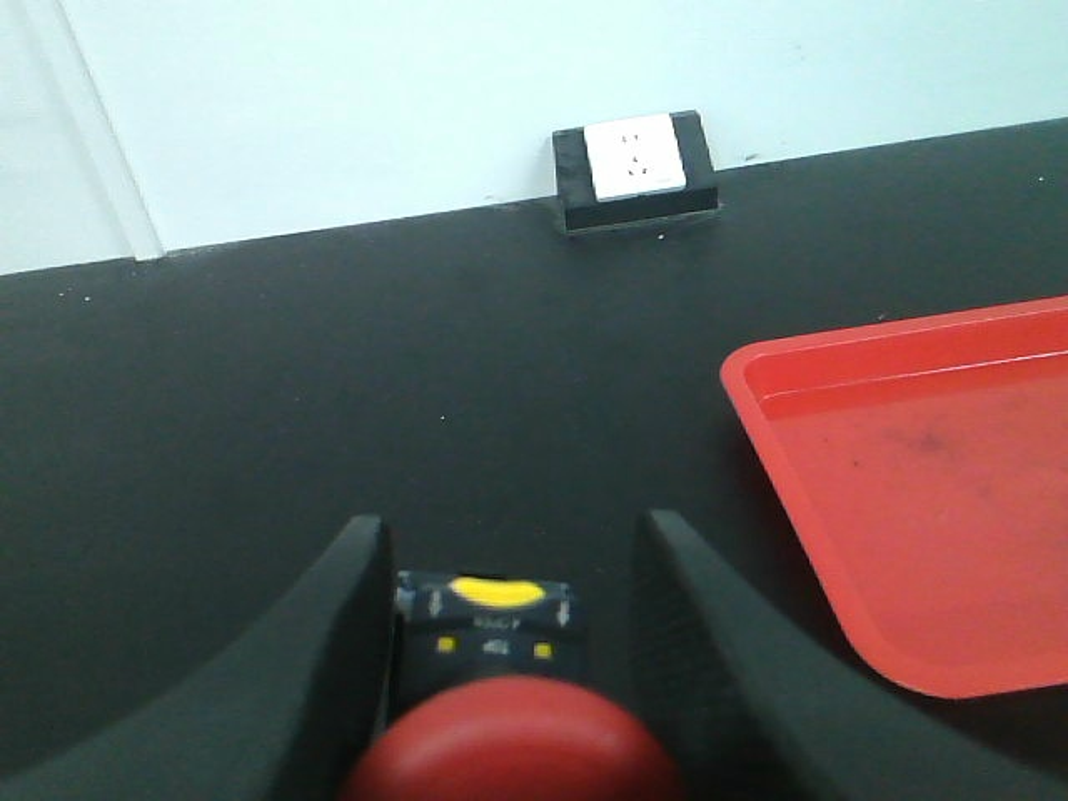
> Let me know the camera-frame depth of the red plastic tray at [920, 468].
Roughly 0.477 m.
